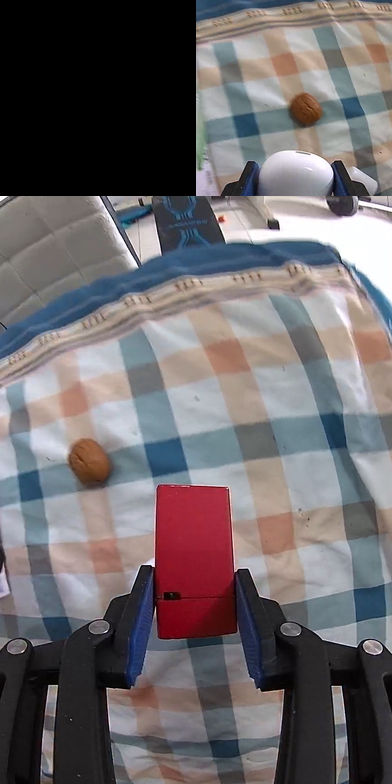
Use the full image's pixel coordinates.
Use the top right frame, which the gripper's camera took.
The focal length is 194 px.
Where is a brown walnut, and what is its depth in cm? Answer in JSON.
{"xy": [305, 108], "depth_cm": 23.3}
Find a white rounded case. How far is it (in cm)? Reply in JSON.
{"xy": [293, 193], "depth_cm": 9.5}
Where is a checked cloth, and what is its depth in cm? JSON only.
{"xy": [355, 76], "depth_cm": 25.9}
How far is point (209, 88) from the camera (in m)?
0.24
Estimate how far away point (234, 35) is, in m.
0.24
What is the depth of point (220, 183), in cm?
22.2
